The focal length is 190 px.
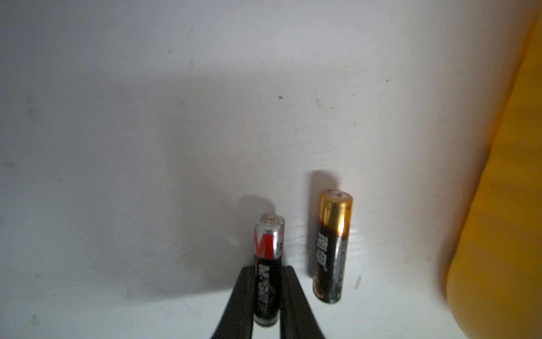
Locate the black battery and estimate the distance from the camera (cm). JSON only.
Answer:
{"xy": [268, 243], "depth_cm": 7.8}

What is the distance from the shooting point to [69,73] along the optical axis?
6.8 cm

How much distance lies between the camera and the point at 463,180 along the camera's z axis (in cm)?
9.4

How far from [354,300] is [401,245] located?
39mm

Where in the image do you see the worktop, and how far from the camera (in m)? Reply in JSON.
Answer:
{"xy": [147, 147], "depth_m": 0.077}

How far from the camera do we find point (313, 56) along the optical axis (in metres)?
0.075

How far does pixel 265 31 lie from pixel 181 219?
8.1cm

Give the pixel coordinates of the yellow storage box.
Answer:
[504,205]

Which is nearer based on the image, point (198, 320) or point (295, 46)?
point (295, 46)

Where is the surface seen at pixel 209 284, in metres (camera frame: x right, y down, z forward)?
(-0.030, 0.055, 0.094)

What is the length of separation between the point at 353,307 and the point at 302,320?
0.063 meters

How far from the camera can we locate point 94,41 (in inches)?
2.65

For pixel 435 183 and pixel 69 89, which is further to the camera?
pixel 435 183

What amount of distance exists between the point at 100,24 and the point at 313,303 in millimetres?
148

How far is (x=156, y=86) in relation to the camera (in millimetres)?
72

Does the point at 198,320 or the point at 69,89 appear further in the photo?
the point at 198,320

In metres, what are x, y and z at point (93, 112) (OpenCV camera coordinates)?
(-0.066, -0.019, 0.072)

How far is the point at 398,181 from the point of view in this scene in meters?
0.091

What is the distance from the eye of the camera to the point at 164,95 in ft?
0.241

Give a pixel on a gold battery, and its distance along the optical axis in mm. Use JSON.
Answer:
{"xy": [332, 249], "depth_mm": 83}

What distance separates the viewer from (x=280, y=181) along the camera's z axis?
8.6 centimetres
